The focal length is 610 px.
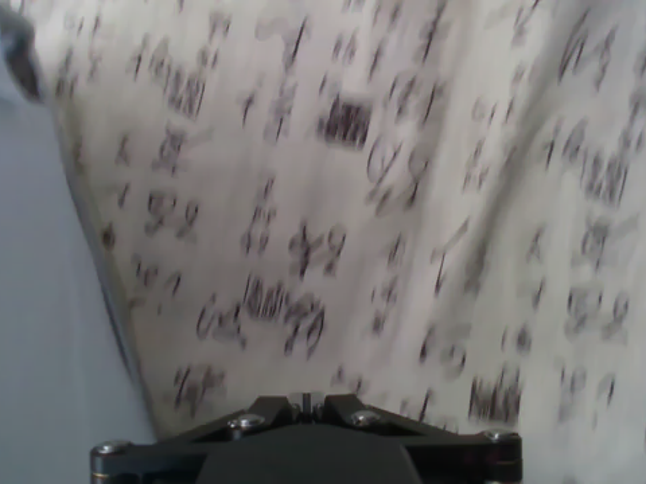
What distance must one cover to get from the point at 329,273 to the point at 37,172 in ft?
0.636

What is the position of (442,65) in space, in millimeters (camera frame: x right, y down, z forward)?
(80, -119, 408)

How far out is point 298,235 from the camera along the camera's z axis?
0.423 metres

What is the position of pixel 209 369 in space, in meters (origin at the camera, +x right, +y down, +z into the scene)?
(-0.079, 0.088, 0.422)

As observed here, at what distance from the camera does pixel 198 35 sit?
1.399 ft

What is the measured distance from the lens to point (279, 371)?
0.420m

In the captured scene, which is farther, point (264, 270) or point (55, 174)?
point (264, 270)

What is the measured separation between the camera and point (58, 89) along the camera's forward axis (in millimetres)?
437

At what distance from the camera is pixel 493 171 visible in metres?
0.406

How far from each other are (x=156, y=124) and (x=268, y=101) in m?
0.081

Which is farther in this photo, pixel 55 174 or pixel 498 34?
pixel 498 34

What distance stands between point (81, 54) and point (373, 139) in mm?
218

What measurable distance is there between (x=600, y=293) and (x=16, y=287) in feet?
1.153

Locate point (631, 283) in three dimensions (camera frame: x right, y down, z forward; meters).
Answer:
(0.202, 0.027, 0.402)

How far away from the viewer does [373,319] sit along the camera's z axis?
418 millimetres

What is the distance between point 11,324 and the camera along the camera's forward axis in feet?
0.975

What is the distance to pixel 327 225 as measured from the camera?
1.379ft

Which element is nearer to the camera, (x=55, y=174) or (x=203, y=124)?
(x=55, y=174)

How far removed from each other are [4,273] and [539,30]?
0.349 meters

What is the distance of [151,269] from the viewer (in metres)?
0.434

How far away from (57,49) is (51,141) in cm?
9.7
